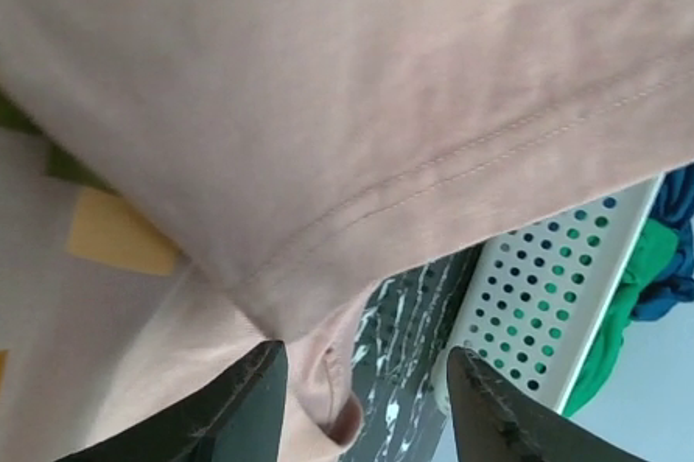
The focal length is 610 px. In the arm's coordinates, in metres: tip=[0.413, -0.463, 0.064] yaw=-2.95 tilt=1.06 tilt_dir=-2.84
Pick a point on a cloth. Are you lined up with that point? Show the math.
Cloth: pixel (685, 187)
Going straight down, the gripper lands at: (238, 305)
Error right in the picture: about 0.342 m
Error up in the picture: about -0.129 m, after correcting for the viewing angle (in raw pixels, the point is above the landing spot)
Picture right, in the arm's axes = (cos(yaw), sin(yaw)) = (cos(-2.95), sin(-2.95)) = (-0.982, -0.190)
Picture up, in the arm's axes = (-sin(yaw), cos(yaw)) = (0.190, -0.982)
Move = error right * picture right + error up * picture up = 0.342 * (-0.982, -0.190) + (-0.129) * (0.190, -0.982) = (-0.360, 0.062) m
Goal = tip + move = (0.413, -0.463) + (-0.360, 0.062) = (0.053, -0.401) m
Distance to move = sqrt((-0.360)^2 + 0.062^2) = 0.365 m
Lined up (within 0.02 m)? 0.365 >= 0.02, so no
